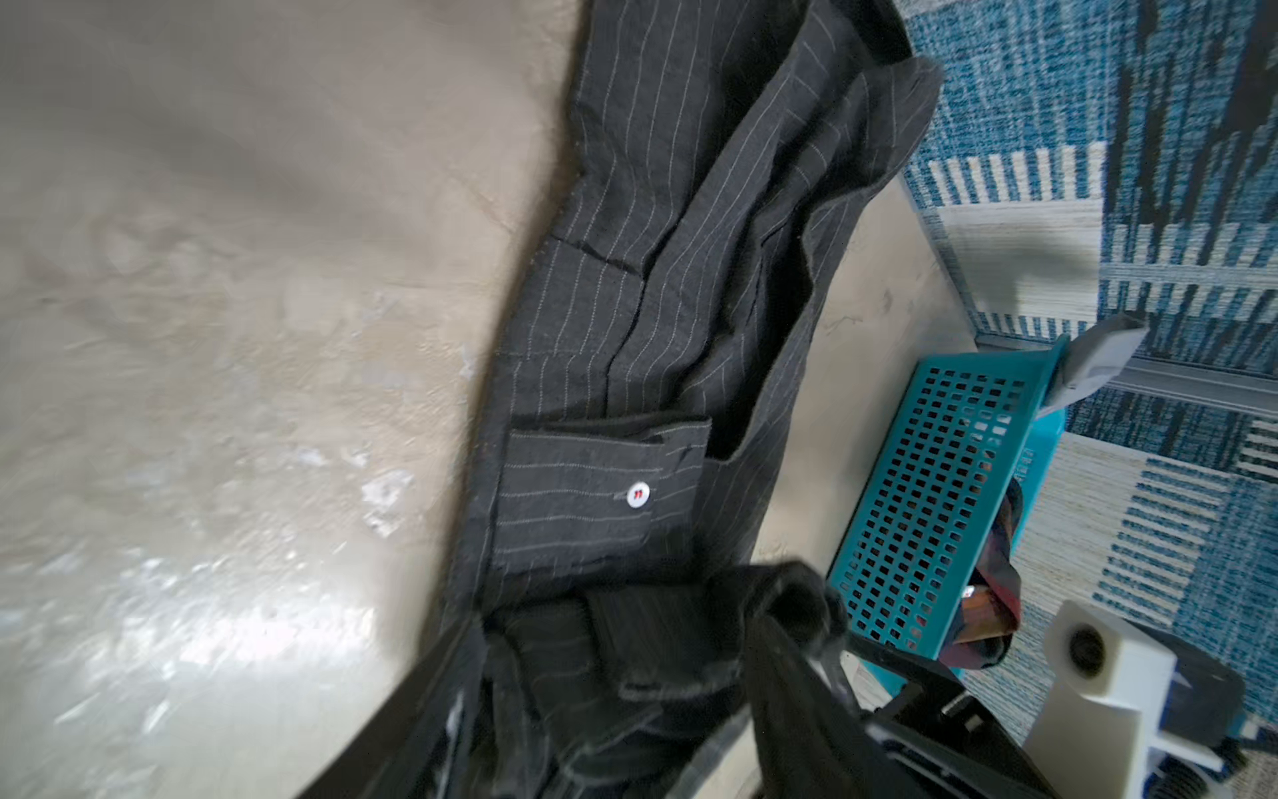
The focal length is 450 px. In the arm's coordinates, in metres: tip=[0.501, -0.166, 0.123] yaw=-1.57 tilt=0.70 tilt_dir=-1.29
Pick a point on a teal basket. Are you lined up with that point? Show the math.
Teal basket: at (969, 439)
Going straight down, the gripper lands at: (435, 462)
Offset right in the picture ≈ 0.441 m
Offset up in the picture ≈ -0.081 m, after correcting for the viewing angle (in raw pixels, the point is above the landing spot)
Picture right, in the arm's axes = (cos(yaw), sin(yaw)) = (cos(-1.57), sin(-1.57)) = (0.001, -1.000)
Picture up, in the arm's axes = (-sin(yaw), cos(yaw)) = (1.000, 0.001)
Move = offset right × picture right + offset up × picture up = 0.441 × (0.001, -1.000) + (-0.081) × (1.000, 0.001) = (-0.081, -0.441) m
Goal = tip + move = (0.501, -0.166) + (-0.081, -0.441) = (0.420, -0.607) m
Length of the move = √((-0.081)² + (-0.441)²) = 0.448 m
Lined up (within 0.02 m)? 0.448 ≥ 0.02, so no
